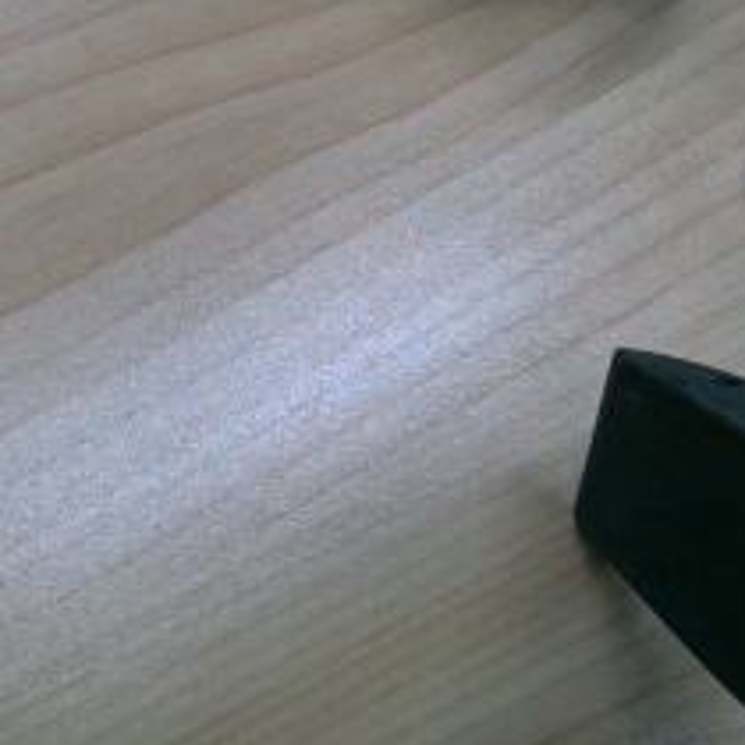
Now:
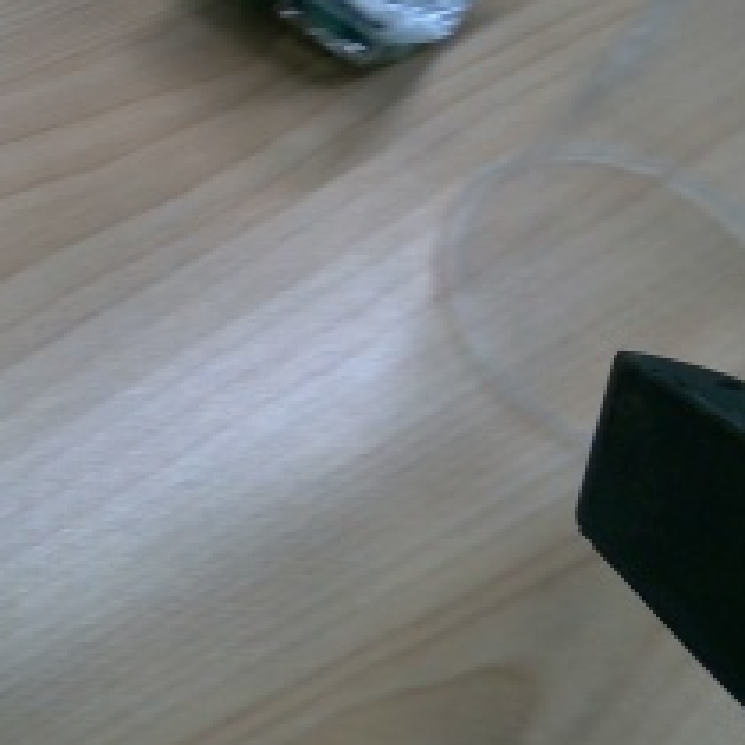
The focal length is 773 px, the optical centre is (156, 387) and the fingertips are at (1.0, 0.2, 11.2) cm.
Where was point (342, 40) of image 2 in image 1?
out of view
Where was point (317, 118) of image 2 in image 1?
[581, 19]
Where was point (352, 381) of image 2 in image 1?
[651, 334]
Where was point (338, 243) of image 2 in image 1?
[623, 166]
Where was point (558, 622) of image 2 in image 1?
out of view
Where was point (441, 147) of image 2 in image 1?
[739, 54]
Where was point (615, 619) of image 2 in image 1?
out of view
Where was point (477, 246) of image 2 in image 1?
out of view
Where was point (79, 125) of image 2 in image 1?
[298, 22]
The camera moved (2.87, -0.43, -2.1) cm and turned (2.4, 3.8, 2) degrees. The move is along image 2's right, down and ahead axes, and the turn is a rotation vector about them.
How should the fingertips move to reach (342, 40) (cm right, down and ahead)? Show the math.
In image 1: out of view, so can't triangulate
Depth ≈ 15.9 cm
Right of the camera = (x − centre x) × depth ÷ focal length = (342 − 156) × 15.9 ÷ 773 = 3.8 cm
Down from the camera = (y − centre y) × depth ÷ focal length = (40 − 387) × 15.9 ÷ 773 = -7.1 cm
From the fingertips = (right, down, depth) − fingertips = (3.8, -7.1, 15.9) − (1.0, 0.2, 11.2) = (2.8, -7.3, 4.7) cm
Between the fingers? no
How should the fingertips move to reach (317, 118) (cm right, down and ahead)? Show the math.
In image 1: (581, 19)
Lens distortion: small
Corrected for the turn = (581, 19) rotated by (-2.4, -3.8, -2) degrees = (498, 56)
Parallax in x = 498 − 317 = 181 px
Pixels from centre = 498 − 156 = 342 px
Depth = (focal length × move right − pixels from centre × move ahead) ÷ parallax = (773 × 2.87 − 342 × (-2.1)) ÷ 181 = (2218.51 − (-718.2)) ÷ 181 = 2936.71 ÷ 181 = 16.2 cm
Right of the camera = (x − centre x) × depth ÷ focal length = (317 − 156) × 16.2 ÷ 773 = 3.4 cm
Down from the camera = (y − centre y) × depth ÷ focal length = (118 − 387) × 16.2 ÷ 773 = -5.6 cm
From the fingertips = (right, down, depth) − fingertips = (3.4, -5.6, 16.2) − (1.0, 0.2, 11.2) = (2.4, -5.8, 5.0) cm
Between the fingers? no
